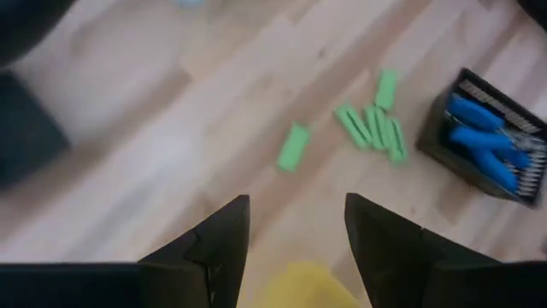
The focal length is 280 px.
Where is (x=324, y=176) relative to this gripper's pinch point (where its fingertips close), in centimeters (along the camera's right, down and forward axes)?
(5.0, 0.5, 22.9)

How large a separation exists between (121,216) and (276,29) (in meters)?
0.288

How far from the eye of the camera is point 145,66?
0.316 m

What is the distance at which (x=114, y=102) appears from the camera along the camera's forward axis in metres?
0.303

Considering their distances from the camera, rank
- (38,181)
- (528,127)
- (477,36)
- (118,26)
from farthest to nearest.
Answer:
(477,36), (528,127), (118,26), (38,181)

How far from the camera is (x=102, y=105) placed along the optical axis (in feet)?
0.984

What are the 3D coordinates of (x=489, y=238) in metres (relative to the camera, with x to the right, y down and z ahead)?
(0.290, 0.110, 0.371)

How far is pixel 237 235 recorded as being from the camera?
3.23 inches

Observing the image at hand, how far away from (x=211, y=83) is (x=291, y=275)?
240mm

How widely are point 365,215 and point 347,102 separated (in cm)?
29.6

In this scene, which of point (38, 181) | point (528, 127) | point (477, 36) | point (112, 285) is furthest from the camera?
point (477, 36)

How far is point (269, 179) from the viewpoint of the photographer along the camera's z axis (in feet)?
1.064

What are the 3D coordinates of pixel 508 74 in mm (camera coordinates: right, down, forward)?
(365, -129, 428)

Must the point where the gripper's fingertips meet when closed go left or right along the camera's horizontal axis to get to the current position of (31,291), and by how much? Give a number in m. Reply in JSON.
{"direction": "left", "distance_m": 0.041}

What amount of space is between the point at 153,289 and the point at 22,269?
0.052 feet

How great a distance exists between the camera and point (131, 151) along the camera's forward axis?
11.74 inches

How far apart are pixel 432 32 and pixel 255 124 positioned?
12.15 inches

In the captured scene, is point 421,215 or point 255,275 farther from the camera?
point 421,215

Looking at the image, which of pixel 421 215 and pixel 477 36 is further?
pixel 477 36

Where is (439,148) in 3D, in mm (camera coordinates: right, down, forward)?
(192, -10, 322)

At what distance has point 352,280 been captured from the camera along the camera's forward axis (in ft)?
1.062

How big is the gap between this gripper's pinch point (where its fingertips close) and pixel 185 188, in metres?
0.223

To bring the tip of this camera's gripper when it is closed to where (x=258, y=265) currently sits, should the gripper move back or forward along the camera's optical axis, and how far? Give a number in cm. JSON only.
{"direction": "forward", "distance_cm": 19.6}

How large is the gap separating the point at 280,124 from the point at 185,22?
0.170 metres

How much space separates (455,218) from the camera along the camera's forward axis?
36.5 centimetres

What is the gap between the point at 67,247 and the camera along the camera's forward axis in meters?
0.271

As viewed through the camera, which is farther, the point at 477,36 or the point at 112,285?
the point at 477,36
